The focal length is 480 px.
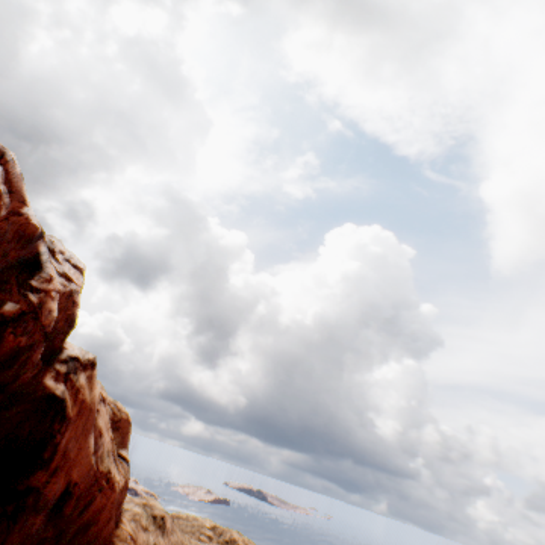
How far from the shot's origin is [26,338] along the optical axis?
39.1ft

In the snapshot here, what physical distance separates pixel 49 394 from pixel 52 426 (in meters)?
0.78

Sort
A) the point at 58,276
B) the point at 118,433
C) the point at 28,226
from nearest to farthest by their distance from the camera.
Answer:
the point at 28,226 < the point at 58,276 < the point at 118,433

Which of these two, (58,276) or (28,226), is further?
(58,276)

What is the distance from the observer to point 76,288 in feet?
50.1

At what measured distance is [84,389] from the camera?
47.7ft

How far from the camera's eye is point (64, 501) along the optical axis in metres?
14.7

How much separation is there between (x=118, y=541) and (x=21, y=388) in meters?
7.73

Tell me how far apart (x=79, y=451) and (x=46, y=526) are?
197 cm

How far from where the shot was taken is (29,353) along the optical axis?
1227 cm

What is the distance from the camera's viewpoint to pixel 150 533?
20.5 meters

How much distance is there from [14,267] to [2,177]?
10.4 ft

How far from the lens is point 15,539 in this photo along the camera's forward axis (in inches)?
492

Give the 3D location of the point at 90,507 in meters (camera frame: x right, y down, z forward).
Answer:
(-5.70, 7.02, 15.72)

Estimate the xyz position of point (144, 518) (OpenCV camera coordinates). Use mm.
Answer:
(-5443, 9893, 21495)

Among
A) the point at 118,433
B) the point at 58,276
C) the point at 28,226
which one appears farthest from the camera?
the point at 118,433

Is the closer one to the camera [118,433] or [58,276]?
[58,276]

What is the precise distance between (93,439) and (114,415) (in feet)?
17.1

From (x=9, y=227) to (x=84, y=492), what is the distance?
354 inches

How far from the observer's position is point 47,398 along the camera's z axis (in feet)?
41.9

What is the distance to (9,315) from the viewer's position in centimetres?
1127

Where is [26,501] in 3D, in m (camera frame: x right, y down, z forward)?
(-6.18, 5.55, 12.55)
